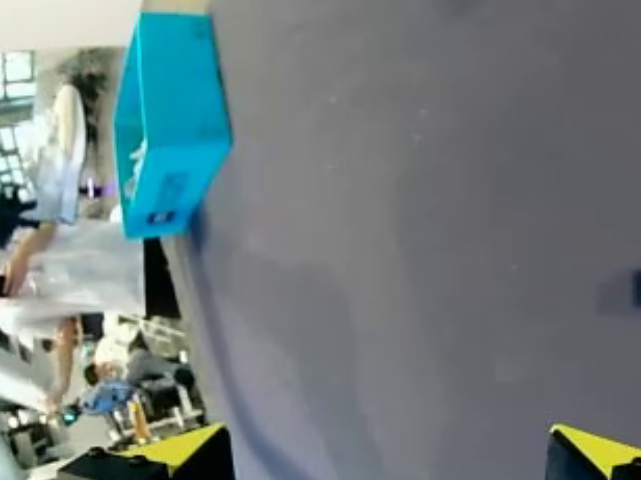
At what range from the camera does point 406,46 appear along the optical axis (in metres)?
0.343

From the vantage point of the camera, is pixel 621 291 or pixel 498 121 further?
pixel 498 121

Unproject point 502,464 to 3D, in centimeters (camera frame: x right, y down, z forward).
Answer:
(14.3, 18.3, 29.9)

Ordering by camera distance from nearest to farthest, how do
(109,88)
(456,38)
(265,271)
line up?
(456,38), (265,271), (109,88)

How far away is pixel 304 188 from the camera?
498mm

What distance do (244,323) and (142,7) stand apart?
20.532 ft

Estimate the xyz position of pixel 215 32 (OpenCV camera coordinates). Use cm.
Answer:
(-20.0, -37.4, 71.4)

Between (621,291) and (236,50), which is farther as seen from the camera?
(236,50)

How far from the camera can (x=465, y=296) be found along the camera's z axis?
1.055ft

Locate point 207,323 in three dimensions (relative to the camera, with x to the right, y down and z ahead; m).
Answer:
(-0.242, 0.170, 0.891)

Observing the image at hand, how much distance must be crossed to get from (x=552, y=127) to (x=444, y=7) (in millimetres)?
139

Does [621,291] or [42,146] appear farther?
[42,146]

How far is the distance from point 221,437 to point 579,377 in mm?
241

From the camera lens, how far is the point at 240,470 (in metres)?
0.918

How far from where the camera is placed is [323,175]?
46.5 cm

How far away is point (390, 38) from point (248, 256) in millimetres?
397

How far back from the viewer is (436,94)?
0.323 meters

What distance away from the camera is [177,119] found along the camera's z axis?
0.632 metres

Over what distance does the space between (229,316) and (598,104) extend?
0.678 metres

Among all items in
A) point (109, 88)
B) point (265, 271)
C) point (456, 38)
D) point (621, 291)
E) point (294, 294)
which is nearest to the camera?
point (621, 291)

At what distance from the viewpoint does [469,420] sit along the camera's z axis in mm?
328

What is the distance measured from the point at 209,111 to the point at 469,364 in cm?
54.7

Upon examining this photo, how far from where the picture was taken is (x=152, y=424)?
4.233m
